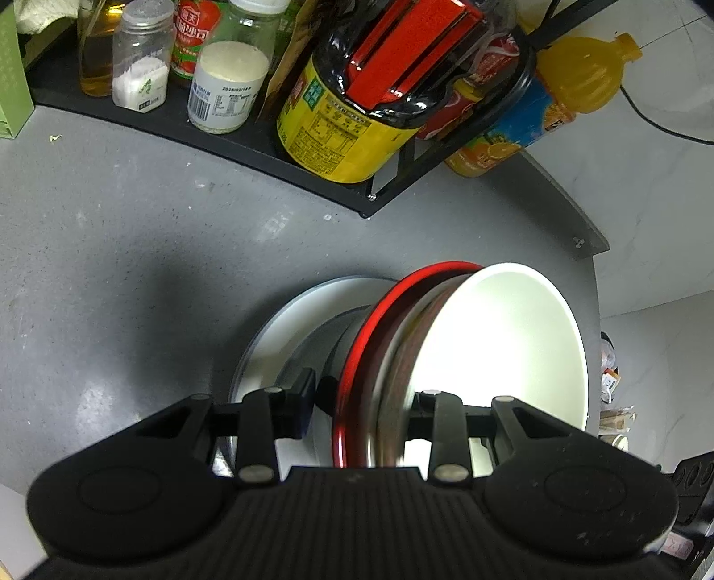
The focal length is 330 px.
Question: Camera distance of the black rack at 250,147?
Answer: 223 mm

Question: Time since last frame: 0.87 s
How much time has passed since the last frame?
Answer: It has been 0.87 s since the last frame.

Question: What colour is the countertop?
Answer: The countertop is grey.

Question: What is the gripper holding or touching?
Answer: Bowls

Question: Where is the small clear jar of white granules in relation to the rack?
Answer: On the rack

Question: What's the range from the camera to the pale plate at 286,326?
Answer: 188 mm

